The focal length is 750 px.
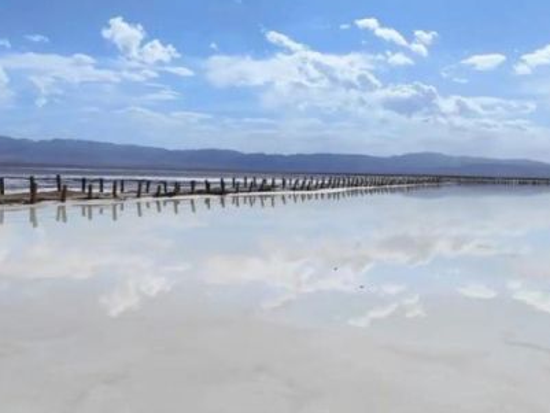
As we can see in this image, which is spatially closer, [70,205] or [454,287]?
[454,287]

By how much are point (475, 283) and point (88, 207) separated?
76.3ft

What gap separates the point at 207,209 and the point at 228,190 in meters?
23.1

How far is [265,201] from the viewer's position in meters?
44.1

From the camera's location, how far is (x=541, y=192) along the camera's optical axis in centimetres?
7320

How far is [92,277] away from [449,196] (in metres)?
47.8

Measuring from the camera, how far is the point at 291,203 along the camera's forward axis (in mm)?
41278

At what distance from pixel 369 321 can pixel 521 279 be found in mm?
4763

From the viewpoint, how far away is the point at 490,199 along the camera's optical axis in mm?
51499

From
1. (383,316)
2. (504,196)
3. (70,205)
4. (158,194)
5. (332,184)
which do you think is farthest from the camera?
(332,184)

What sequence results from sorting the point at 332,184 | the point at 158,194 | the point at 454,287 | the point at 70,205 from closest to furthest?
the point at 454,287 → the point at 70,205 → the point at 158,194 → the point at 332,184

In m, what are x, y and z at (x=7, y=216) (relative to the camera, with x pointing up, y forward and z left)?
(-0.33, 25.82, 9.13)

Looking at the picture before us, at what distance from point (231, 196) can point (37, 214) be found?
2220 centimetres

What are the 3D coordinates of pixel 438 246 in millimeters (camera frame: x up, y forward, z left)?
(-933, 17710, -3834)

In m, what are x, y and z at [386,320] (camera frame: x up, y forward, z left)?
(-1.37, 9.09, -1.34)

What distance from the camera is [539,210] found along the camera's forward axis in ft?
120

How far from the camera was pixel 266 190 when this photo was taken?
6002 cm

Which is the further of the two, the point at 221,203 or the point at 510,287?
the point at 221,203

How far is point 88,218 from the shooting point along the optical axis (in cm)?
2550

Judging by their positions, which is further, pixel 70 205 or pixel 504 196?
pixel 504 196

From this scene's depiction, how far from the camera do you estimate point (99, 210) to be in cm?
3058

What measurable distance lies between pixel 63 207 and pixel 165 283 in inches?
850

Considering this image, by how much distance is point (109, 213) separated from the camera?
94.5 ft
